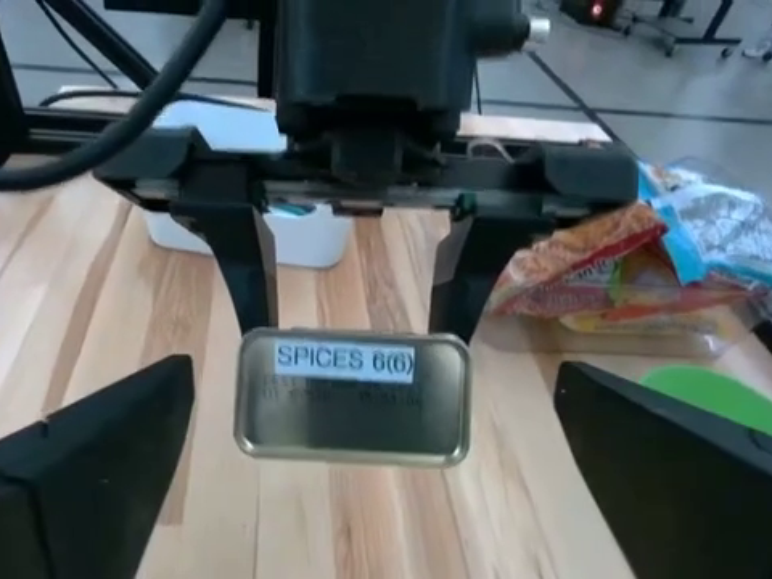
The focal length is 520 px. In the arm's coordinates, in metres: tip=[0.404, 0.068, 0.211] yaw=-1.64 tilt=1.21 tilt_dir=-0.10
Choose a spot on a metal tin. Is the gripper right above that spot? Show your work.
Metal tin: at (356, 417)
Spot straight below the gripper: (362, 456)
Gap right in the image: about -0.002 m
Gap up in the image: about 0.008 m
Image right, in the arm's axes = (cos(yaw), sin(yaw)) = (cos(-1.64), sin(-1.64)) = (-0.069, -0.998)
Image up, in the arm's axes = (-sin(yaw), cos(yaw)) = (0.998, -0.069)
Move = gap right * image right + gap up * image up = -0.002 * (-0.069, -0.998) + 0.008 * (0.998, -0.069) = (0.008, 0.001) m
Goal = tip + move = (0.404, 0.068) + (0.008, 0.001) = (0.412, 0.069) m
Length of the move = sqrt(0.008^2 + 0.001^2) = 0.008 m
Lined up (within 0.02 m)? 0.008 < 0.02, so yes
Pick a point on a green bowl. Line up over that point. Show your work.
Green bowl: at (700, 386)
Spot straight below the gripper: (362, 456)
Gap right in the image: about 0.271 m
Gap up in the image: about 0.166 m
Image right, in the arm's axes = (cos(yaw), sin(yaw)) = (cos(-1.64), sin(-1.64)) = (-0.069, -0.998)
Image up, in the arm's axes = (-sin(yaw), cos(yaw)) = (0.998, -0.069)
Move = gap right * image right + gap up * image up = 0.271 * (-0.069, -0.998) + 0.166 * (0.998, -0.069) = (0.147, -0.282) m
Goal = tip + move = (0.404, 0.068) + (0.147, -0.282) = (0.551, -0.214) m
Length of the move = sqrt(0.147^2 + (-0.282)^2) = 0.318 m
Lined up before moving (within 0.02 m)? 0.318 >= 0.02, so no
